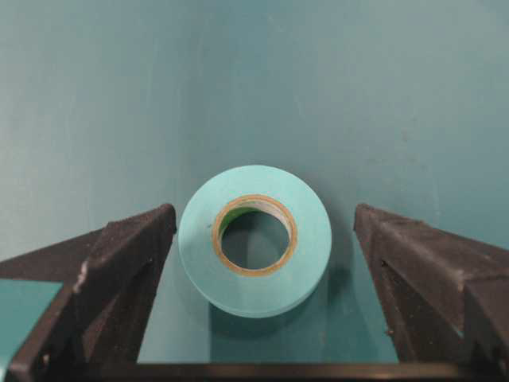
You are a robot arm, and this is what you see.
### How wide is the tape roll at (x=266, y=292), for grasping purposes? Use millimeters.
around 54 millimeters

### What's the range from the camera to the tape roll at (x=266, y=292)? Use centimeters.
around 17.2 centimeters

